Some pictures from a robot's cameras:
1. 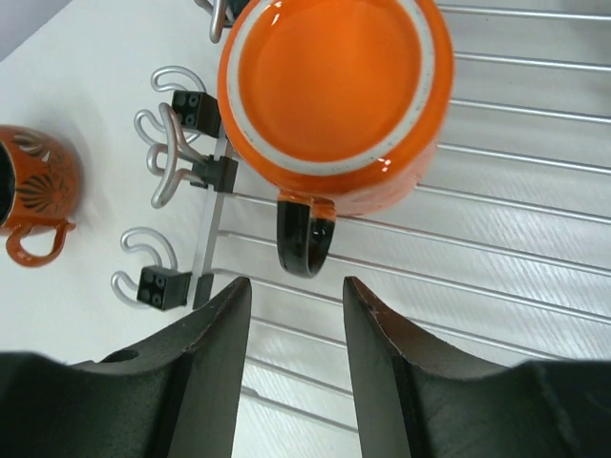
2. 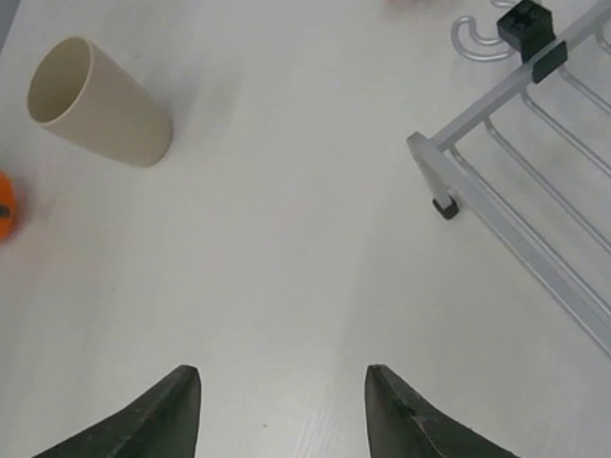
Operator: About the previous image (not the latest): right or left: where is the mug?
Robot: left
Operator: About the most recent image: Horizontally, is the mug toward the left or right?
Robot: left
